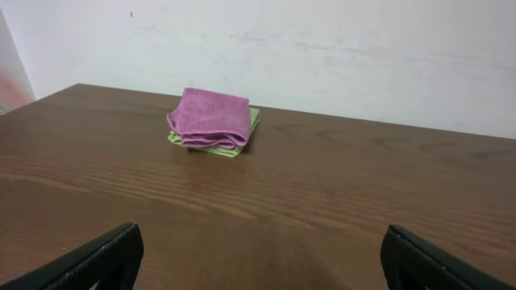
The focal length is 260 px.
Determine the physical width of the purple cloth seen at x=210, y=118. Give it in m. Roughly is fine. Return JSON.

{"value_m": 0.15}

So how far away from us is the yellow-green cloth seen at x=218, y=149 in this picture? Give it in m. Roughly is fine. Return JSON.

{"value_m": 0.44}

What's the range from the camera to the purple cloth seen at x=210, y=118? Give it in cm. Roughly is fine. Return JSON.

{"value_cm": 43}

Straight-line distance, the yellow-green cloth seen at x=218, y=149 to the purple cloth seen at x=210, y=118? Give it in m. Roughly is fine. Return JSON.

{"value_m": 0.05}

